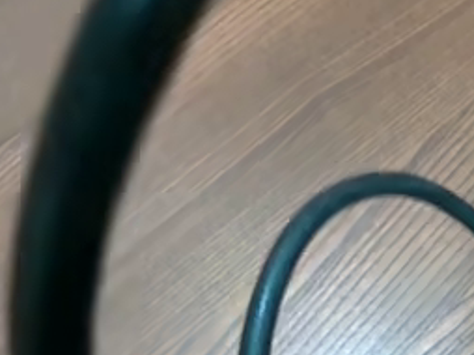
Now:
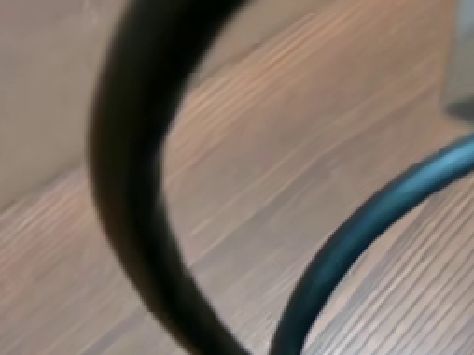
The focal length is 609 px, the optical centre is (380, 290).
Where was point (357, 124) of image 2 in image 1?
[353, 64]
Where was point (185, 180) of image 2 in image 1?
[178, 119]
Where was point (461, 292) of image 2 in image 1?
[455, 234]
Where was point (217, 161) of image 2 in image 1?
[211, 100]
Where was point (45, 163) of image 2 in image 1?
[36, 99]
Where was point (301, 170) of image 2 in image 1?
[296, 110]
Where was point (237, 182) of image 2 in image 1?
[231, 121]
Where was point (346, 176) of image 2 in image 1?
[341, 117]
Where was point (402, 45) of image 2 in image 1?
out of view
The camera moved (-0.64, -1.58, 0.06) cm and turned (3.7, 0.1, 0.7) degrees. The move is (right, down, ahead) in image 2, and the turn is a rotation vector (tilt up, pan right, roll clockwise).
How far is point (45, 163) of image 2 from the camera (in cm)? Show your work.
In image 1: (36, 99)
Lens distortion: small
Without the rotation = (36, 99) rotated by (-3.7, -0.1, -0.7) degrees = (39, 145)
Shift in y = 145 - 163 = -18 px
Pixels from centre = 145 - 290 = -145 px
Depth = (focal length × move down - pixels from centre × move ahead) / shift = (609 × (-1.58) - (-145) × 0.06) / (-18) = (-962.22 - (-8.7)) / (-18) = -953.52 / (-18) = 53.0 cm
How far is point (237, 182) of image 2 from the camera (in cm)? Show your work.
In image 1: (231, 121)
Lens distortion: small
Without the rotation = (231, 121) rotated by (-3.7, -0.1, -0.7) degrees = (230, 164)
Shift in y = 164 - 182 = -18 px
Pixels from centre = 164 - 290 = -126 px
Depth = (focal length × move down - pixels from centre × move ahead) / shift = (609 × (-1.58) - (-126) × 0.06) / (-18) = (-962.22 - (-7.56)) / (-18) = -954.66 / (-18) = 53.0 cm
